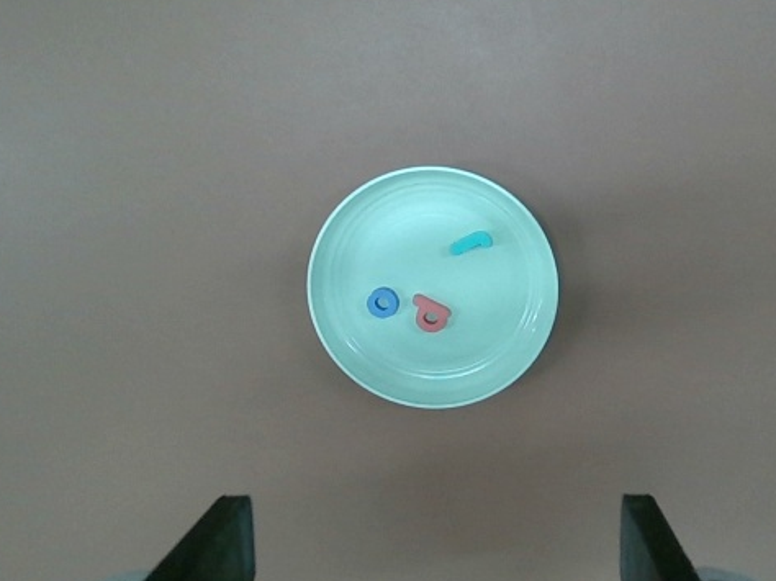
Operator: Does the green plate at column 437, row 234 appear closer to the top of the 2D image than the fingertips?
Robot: yes
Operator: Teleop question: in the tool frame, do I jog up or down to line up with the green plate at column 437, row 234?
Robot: up
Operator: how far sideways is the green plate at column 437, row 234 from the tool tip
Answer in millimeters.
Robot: 23 mm left
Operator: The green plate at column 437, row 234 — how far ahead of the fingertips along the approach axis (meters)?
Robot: 0.354 m
